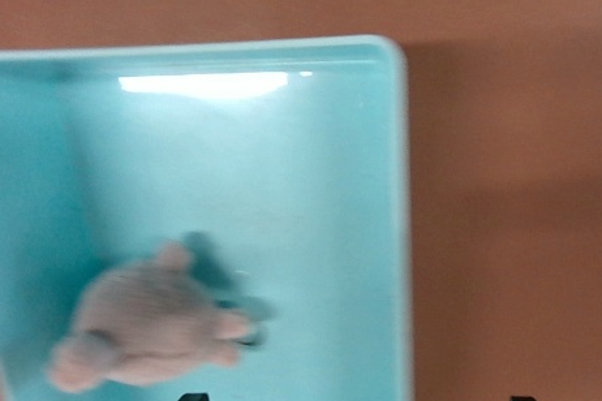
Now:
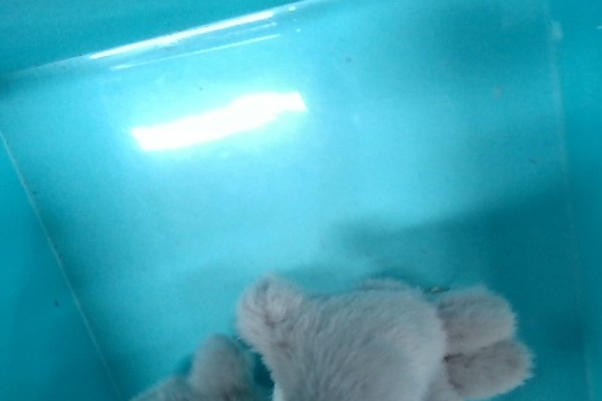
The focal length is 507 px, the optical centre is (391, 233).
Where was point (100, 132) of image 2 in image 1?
[124, 114]
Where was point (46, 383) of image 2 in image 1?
[67, 253]
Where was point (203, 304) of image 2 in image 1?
[168, 225]
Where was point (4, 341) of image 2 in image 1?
[51, 224]
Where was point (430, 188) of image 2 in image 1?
[311, 180]
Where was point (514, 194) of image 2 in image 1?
[359, 193]
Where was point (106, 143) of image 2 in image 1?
[126, 121]
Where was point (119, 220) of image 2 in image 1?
[125, 167]
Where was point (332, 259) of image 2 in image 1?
[249, 212]
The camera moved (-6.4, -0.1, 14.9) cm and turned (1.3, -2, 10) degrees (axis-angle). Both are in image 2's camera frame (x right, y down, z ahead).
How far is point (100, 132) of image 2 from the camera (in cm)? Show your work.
Match in image 1: (124, 114)
Lens distortion: small
With the camera's turn undone = (124, 114) rotated by (-1.3, 2, -10) degrees = (132, 174)
Shift in y = 174 − 132 = 42 px
Pixels from centre = 174 − 233 = -59 px
Depth = (focal length × move down − pixels from centre × move ahead) ÷ shift = (507 × (-0.1) − (-59) × 14.9) ÷ 42 = (-50.7 − (-879.1)) ÷ 42 = 828.4 ÷ 42 = 19.7 cm
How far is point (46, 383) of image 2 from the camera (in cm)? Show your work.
Match in image 1: (67, 253)
Lens distortion: small
With the camera's turn undone = (67, 253) rotated by (-1.3, 2, -10) degrees = (100, 317)
Shift in y = 317 − 383 = -66 px
Pixels from centre = 317 − 233 = 84 px
Depth = (focal length × move down − pixels from centre × move ahead) ÷ shift = (507 × (-0.1) − 84 × 14.9) ÷ (-66) = (-50.7 − 1251.6) ÷ (-66) = -1302.3 ÷ (-66) = 19.7 cm
